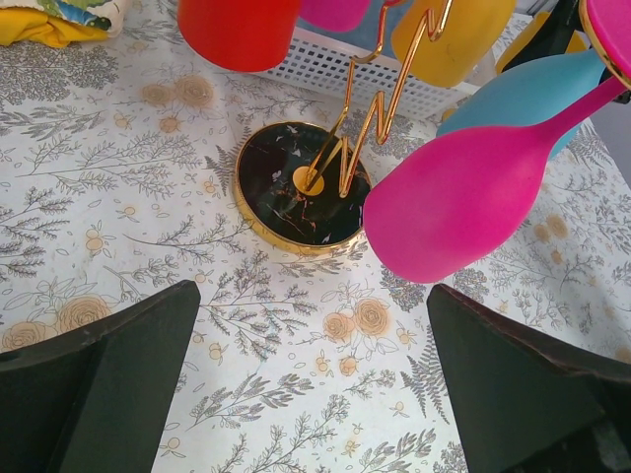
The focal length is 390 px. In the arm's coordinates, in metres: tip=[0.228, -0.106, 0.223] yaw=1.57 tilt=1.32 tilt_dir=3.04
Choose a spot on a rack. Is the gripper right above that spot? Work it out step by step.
Rack: at (281, 196)
Spot straight below the gripper: (224, 359)
Error right in the image ≈ 0.038 m
Error up in the image ≈ 0.158 m
Image right, in the arm's axes = (cos(yaw), sin(yaw)) = (cos(1.57), sin(1.57)) = (0.001, 1.000)
Image up, in the arm's axes = (-sin(yaw), cos(yaw)) = (-1.000, 0.001)
Move = error right × image right + error up × image up = 0.038 × (0.001, 1.000) + 0.158 × (-1.000, 0.001) = (-0.158, 0.038) m
New position = tip + move = (0.228, -0.106) + (-0.158, 0.038) = (0.070, -0.068) m
Distance to move = √((-0.158)² + 0.038²) = 0.163 m
Lined up (within 0.02 m)? 0.163 ≥ 0.02, so no
